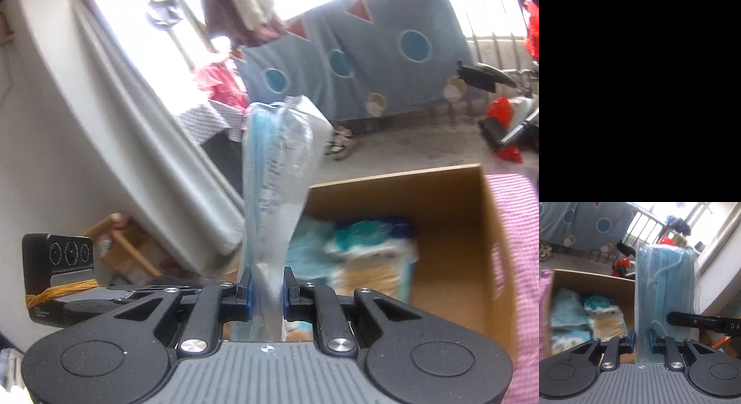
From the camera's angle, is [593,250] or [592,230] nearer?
[592,230]

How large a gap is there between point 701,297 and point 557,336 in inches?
41.96

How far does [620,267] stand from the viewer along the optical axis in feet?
3.600

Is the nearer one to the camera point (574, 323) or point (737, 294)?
point (574, 323)

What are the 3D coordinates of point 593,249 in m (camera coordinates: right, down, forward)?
(-0.670, -0.770, 1.439)

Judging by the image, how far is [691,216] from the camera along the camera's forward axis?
1569 mm

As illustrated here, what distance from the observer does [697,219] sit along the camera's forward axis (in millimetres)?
1564

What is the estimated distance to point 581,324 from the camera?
28.2cm

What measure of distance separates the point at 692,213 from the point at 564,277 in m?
2.347

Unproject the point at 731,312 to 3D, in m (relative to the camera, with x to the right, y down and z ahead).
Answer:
(1.099, 0.107, 1.073)

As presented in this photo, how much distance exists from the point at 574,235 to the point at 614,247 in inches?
24.39

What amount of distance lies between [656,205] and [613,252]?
1.077 meters

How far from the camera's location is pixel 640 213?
49.61 inches

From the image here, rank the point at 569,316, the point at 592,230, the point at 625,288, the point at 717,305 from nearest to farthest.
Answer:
the point at 569,316
the point at 625,288
the point at 717,305
the point at 592,230

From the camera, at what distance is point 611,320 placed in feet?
1.136

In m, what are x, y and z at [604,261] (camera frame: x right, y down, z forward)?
(-0.567, -0.650, 1.684)

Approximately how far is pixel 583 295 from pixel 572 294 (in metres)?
0.049

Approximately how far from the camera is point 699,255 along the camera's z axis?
1.360 metres

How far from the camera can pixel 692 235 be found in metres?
1.669

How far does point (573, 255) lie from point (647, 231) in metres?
1.167

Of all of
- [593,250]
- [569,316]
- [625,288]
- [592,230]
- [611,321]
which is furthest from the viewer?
[593,250]

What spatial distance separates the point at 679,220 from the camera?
1.117 meters

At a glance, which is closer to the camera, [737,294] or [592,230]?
[737,294]
